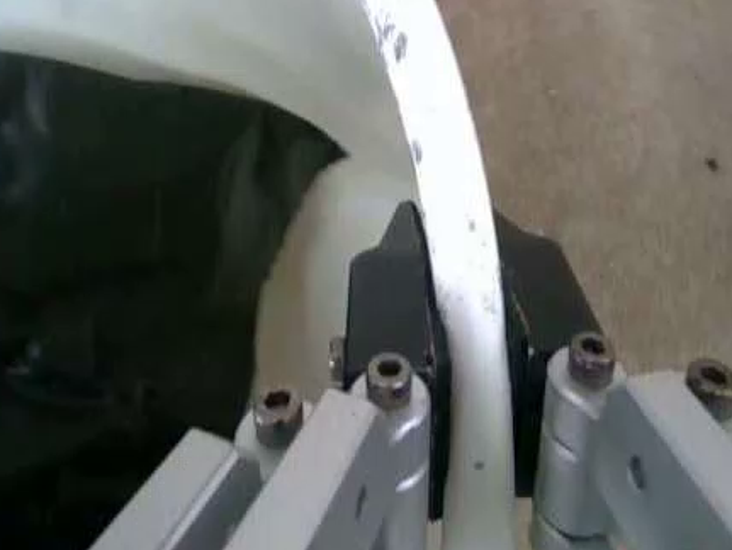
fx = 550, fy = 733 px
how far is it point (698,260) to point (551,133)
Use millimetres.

127 mm

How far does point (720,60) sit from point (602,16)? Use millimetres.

86 mm

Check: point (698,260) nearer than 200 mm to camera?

no

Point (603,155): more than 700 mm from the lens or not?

no

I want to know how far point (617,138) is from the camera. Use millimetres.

410 mm

